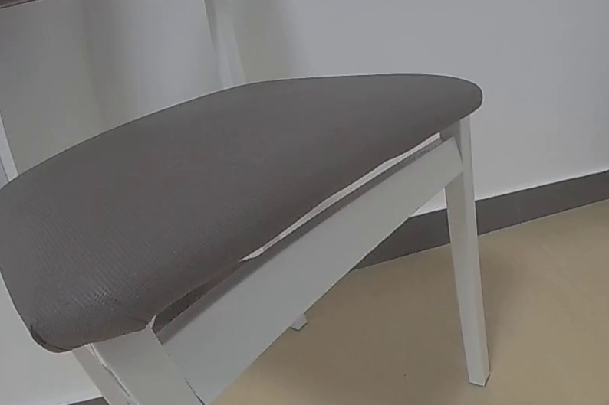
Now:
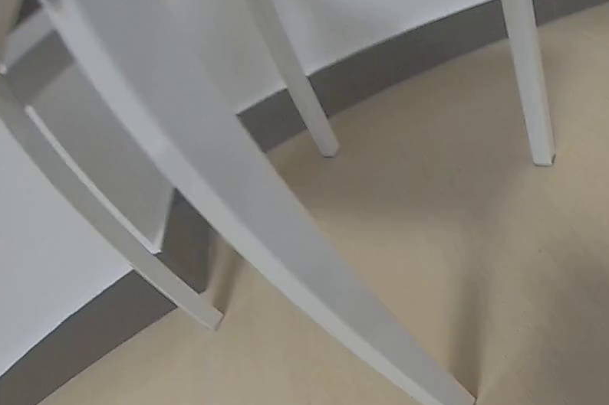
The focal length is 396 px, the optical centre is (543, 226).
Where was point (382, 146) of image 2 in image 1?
[343, 331]
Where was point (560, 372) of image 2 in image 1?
out of view
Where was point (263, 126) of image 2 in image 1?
hidden
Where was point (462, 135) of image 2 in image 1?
[413, 338]
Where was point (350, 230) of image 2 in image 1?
out of view
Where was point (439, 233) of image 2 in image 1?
out of view
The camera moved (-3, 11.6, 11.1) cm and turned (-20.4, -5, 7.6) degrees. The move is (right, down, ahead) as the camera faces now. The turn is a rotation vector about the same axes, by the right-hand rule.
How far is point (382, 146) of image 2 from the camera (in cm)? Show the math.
Match in image 1: (343, 331)
Lens distortion: too large to triangulate
Estimated depth ≈ 60.7 cm
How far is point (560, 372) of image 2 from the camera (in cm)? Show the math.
Match in image 1: out of view, so can't triangulate
Estimated depth ≈ 34.6 cm
